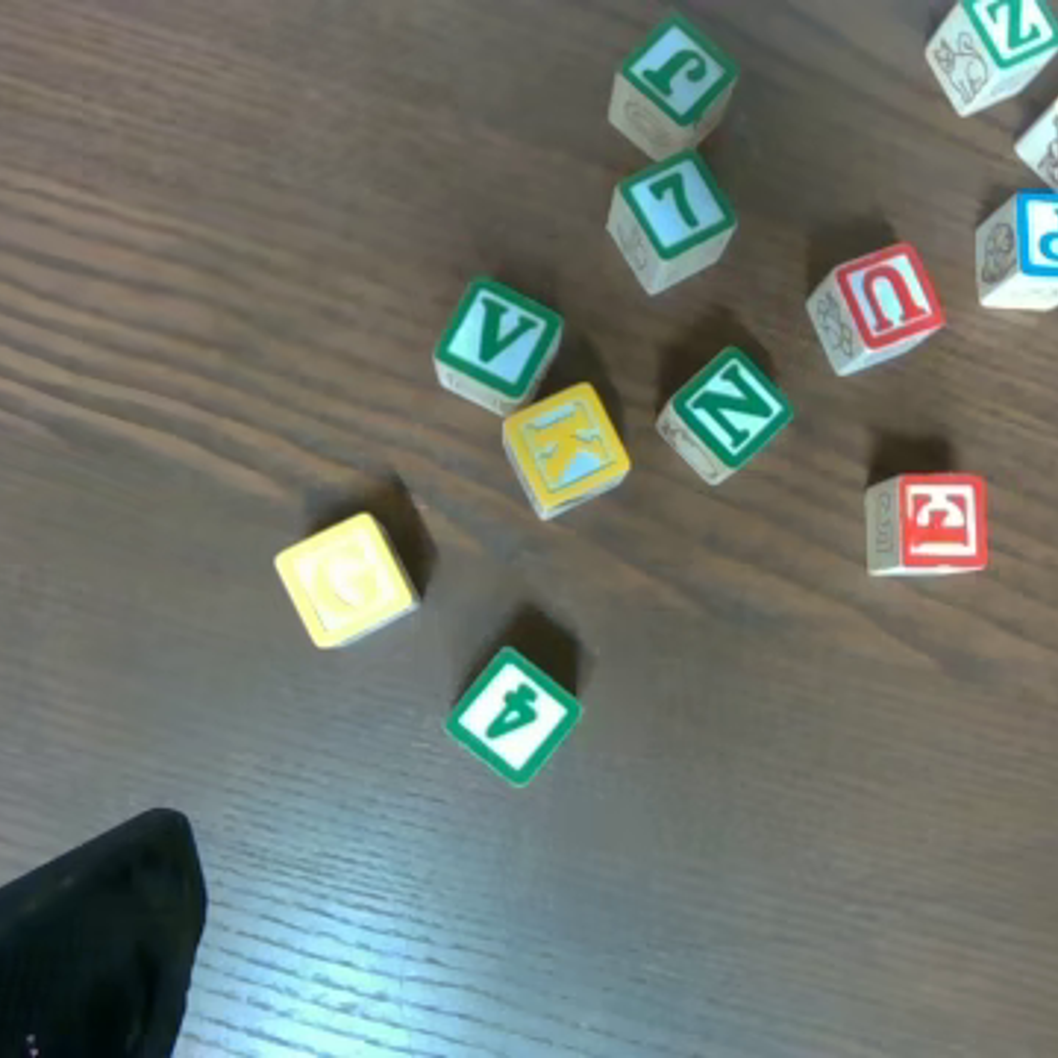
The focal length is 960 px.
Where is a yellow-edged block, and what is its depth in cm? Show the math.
Location: (342, 571)
Edge pixels: (321, 531), (371, 631)
Apparent size = √((371 − 321)² + (631 − 531)²) = 112 px
Physical size ≈ 3.2 cm
Distance from the camera = focal length × physical size / apparent size = 960 × 3.2 / 112 = 27.4 cm
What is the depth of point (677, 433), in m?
0.306
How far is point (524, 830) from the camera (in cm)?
30.3
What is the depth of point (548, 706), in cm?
27.9
